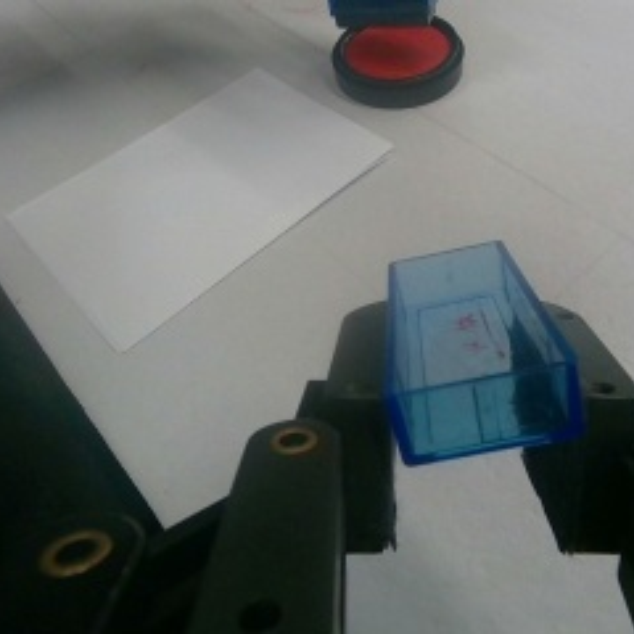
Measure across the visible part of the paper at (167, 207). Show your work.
True size ≈ 14.8 cm
Edges: (63, 286), (311, 101)
Size in pixels = √((311 - 63)² + (286 - 101)²) = 309 px
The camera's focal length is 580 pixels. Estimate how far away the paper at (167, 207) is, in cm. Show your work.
Distance from the camera = focal length × true size / size in pixels = 580 × 14.8 / 309 = 27.8 cm
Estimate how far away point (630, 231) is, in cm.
24.0
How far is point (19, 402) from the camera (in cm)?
21.2
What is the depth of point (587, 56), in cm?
30.9
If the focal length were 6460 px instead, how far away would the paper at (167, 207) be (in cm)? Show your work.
Distance from the camera = focal length × true size / size in pixels = 6460 × 14.8 / 309 = 309.4 cm
